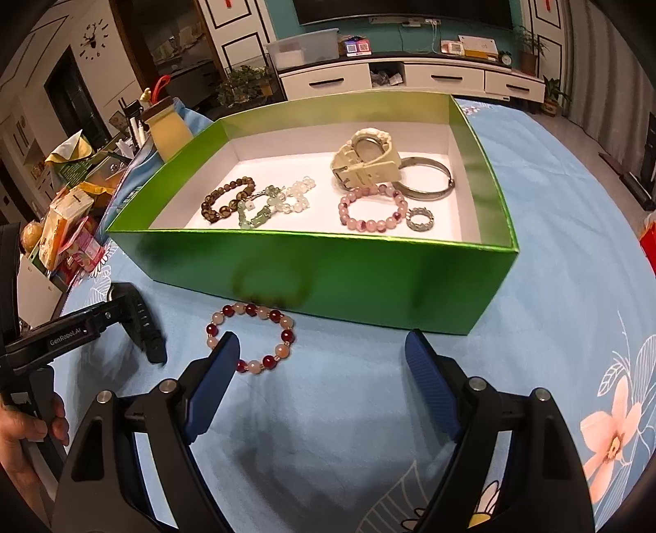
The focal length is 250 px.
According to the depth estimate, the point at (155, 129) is 304 mm from the camera.
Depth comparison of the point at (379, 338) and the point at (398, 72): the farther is the point at (398, 72).
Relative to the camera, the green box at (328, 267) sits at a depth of 105 mm.
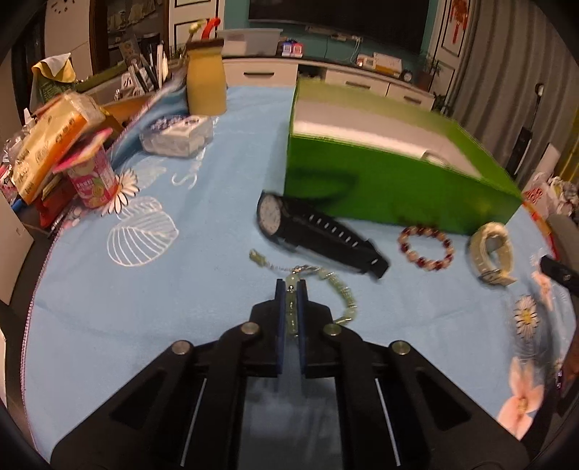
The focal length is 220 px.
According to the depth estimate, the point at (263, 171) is 228 mm from the camera.
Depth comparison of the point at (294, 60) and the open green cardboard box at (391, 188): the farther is the point at (294, 60).
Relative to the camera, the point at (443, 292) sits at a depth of 150 mm.
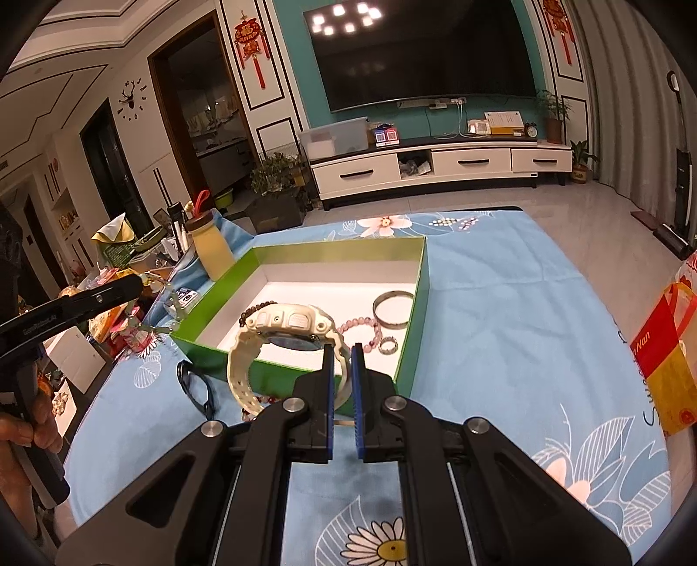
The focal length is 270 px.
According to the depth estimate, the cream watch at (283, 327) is 125 mm from the camera.
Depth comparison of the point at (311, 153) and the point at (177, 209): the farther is the point at (311, 153).
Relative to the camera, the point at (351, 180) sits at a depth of 1796 mm.
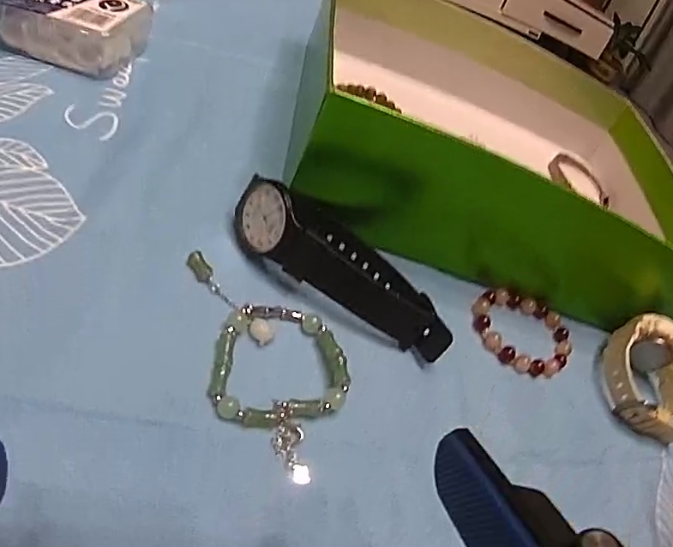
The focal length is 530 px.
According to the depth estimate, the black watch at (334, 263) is 213 mm from the camera.
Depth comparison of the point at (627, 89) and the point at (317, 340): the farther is the point at (627, 89).
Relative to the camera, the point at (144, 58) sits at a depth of 296 mm.
